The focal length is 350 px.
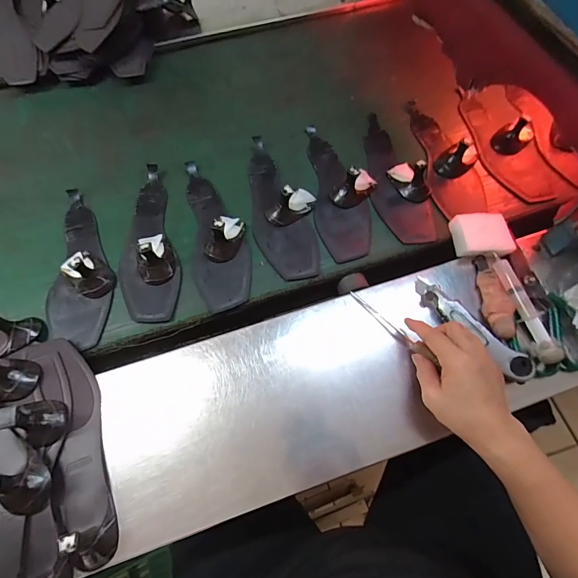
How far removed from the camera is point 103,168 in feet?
1.917

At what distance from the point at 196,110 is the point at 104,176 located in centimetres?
20.5

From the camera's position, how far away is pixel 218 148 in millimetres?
593

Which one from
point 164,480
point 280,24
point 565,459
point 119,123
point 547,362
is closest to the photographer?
point 164,480

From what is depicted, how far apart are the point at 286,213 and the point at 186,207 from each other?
15.6cm

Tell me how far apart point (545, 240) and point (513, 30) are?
0.917ft

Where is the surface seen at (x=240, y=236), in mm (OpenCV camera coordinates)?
(-71, -78, 516)

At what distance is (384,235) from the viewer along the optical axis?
52.0 centimetres

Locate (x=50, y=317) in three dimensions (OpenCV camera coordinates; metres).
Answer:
(-0.318, 0.038, 0.468)

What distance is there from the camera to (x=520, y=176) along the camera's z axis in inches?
21.77

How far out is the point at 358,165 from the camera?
0.574 meters

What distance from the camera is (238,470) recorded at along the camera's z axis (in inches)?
15.15

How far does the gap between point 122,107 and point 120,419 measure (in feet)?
1.857

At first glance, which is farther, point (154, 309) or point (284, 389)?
point (154, 309)

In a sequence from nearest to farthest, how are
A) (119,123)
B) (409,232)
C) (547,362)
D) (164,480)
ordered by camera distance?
(164,480), (547,362), (409,232), (119,123)

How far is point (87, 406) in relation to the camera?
0.411 metres

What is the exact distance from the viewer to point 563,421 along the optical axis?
1.168 metres

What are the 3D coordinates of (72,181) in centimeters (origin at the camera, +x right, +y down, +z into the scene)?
(-34.8, -17.2, 56.3)

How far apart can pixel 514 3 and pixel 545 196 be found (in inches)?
10.52

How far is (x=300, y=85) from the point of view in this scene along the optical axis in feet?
2.182

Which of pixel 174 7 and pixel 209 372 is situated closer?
pixel 209 372

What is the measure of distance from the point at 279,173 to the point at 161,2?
0.408 metres

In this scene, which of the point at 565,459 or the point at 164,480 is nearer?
the point at 164,480
